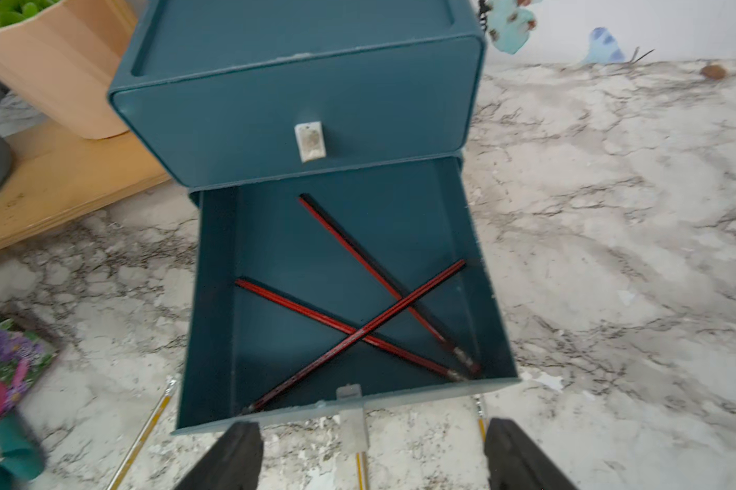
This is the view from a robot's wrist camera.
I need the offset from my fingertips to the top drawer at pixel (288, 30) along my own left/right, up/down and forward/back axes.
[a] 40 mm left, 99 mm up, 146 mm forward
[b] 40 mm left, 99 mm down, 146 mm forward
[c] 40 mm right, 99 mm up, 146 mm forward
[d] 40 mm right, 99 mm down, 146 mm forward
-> a
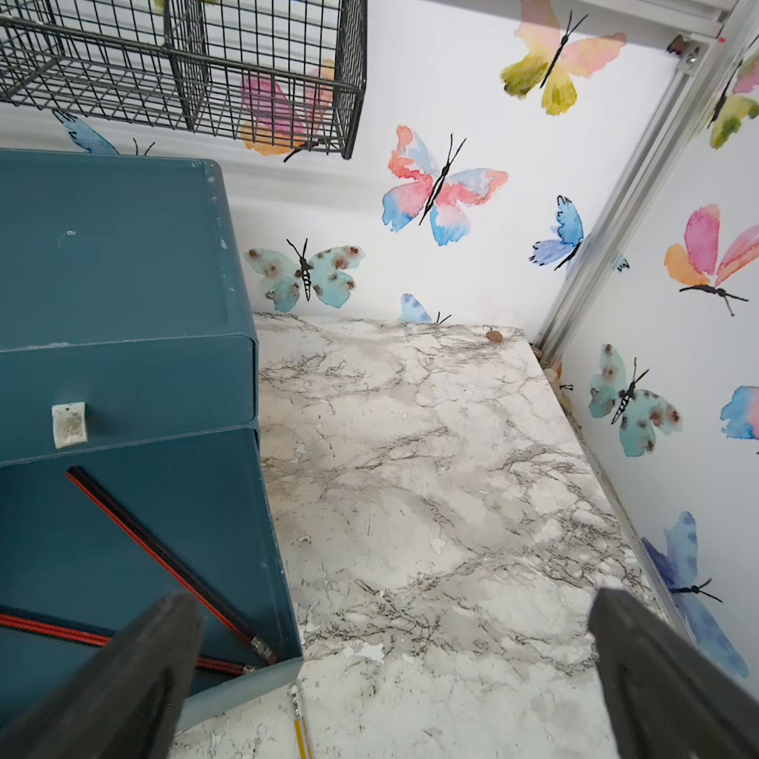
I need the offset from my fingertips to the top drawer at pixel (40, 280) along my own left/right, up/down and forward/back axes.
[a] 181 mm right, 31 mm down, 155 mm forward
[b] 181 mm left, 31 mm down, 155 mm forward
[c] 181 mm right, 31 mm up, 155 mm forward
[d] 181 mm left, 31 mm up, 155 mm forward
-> d
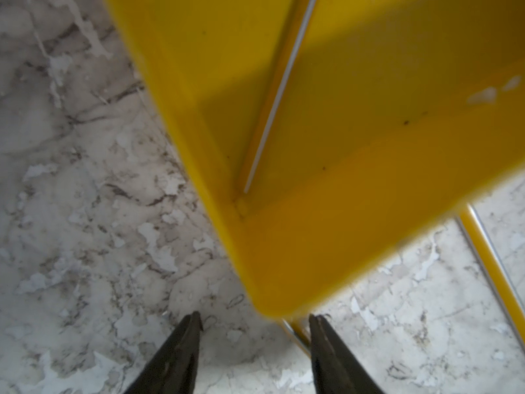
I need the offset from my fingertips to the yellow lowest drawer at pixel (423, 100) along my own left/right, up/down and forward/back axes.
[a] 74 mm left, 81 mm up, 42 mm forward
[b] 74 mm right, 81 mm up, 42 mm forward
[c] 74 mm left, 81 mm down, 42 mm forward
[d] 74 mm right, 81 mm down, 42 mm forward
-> b
